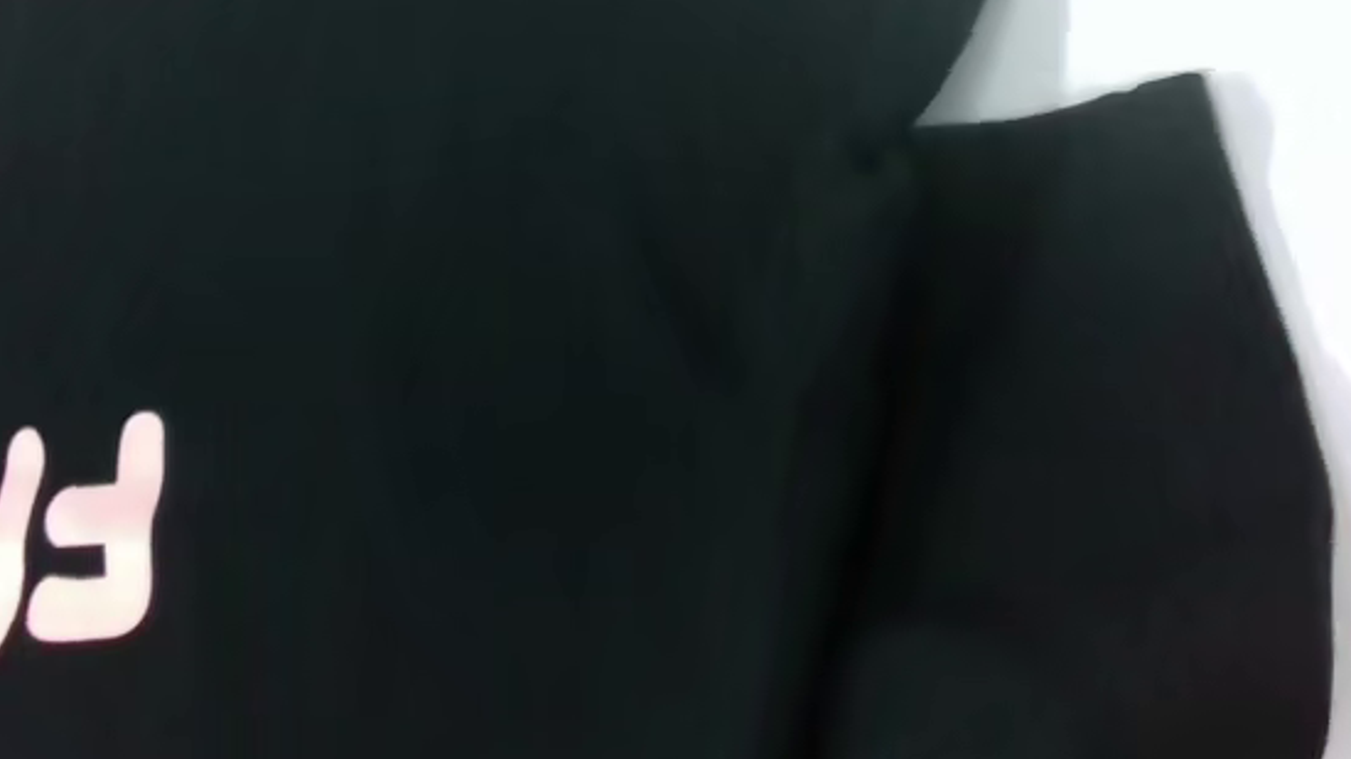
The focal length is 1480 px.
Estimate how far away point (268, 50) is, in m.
0.346
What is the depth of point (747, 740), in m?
0.245
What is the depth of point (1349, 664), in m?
0.207
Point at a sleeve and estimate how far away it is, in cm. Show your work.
Pixel: (1109, 411)
Opposite edges: (885, 427), (1315, 427)
Apparent span = 1315 - 885 = 430 px
Physical span ≈ 6.6 cm
Distance from the camera = focal length · physical span / apparent span = 1480 · 6.6 / 430 = 22.7 cm
